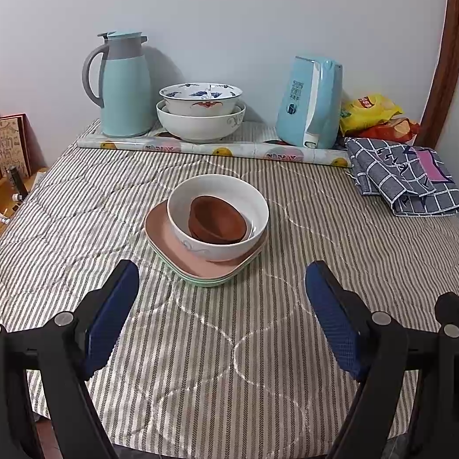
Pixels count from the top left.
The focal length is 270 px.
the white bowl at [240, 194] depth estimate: 358 millimetres
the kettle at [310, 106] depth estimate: 509 millimetres
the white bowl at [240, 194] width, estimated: 119 millimetres
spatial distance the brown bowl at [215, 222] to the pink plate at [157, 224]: 85 millimetres
